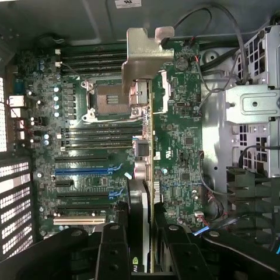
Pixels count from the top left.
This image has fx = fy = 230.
**From where this photo was taken, how far away is pixel (240, 43) (inches)?**
Estimated at 12.0 inches.

**From where this photo was taken, how far away is the motherboard seen at (103, 185) (inches)?**
Estimated at 15.2 inches.

**From where this photo was taken, how far away is pixel (244, 78) (inches)?**
Estimated at 12.5 inches.

**From where this photo was taken, how far away is pixel (248, 130) (inches)?**
Estimated at 14.3 inches.

**From where this photo was taken, how far away is pixel (164, 103) (inches)?**
Estimated at 13.3 inches.

**From where this photo was taken, how far away is pixel (5, 48) (inches)?**
Estimated at 12.2 inches.

